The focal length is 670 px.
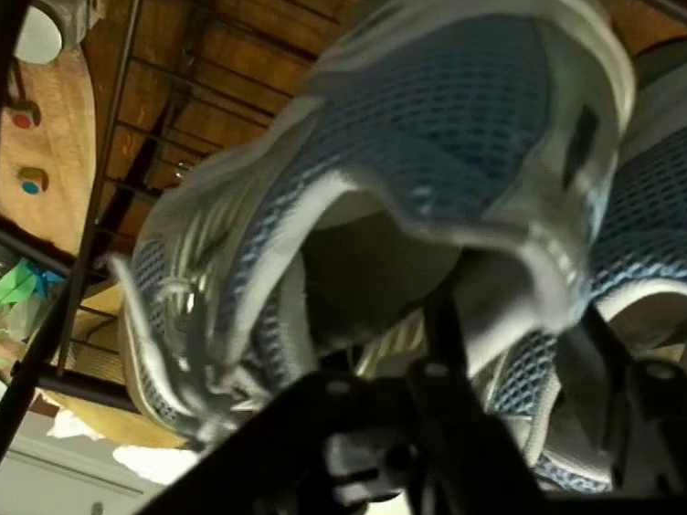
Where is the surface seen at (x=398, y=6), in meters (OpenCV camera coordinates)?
(0.014, -0.062, 0.167)

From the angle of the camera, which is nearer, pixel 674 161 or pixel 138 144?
pixel 674 161

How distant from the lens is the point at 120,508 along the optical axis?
1.909m

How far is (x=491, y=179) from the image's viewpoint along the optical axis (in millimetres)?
129

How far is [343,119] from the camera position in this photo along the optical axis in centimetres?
15.4

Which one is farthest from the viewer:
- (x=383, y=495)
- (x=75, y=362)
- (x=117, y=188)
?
(x=75, y=362)

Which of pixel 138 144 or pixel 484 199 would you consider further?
pixel 138 144

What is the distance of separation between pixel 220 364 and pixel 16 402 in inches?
9.93

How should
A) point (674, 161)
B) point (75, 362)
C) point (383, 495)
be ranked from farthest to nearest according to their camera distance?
point (75, 362) → point (674, 161) → point (383, 495)

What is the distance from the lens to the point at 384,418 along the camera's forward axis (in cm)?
12.0

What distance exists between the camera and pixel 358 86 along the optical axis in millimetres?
158

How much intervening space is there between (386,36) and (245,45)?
45.0cm

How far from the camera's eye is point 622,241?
18.3 centimetres

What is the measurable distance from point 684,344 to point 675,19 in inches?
9.45

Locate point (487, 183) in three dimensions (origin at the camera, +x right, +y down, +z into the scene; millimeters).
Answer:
(28, -14, 129)

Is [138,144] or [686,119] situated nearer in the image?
[686,119]

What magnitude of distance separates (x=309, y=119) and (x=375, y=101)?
22 mm

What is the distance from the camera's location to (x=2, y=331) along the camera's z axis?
0.777m

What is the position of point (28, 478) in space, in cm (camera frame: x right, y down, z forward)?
(-83.6, 59.1, 182.5)

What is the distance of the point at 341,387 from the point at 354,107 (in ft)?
0.220

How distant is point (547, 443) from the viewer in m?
0.199

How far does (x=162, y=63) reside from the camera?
60.3 cm

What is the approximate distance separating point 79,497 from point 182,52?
1641 mm
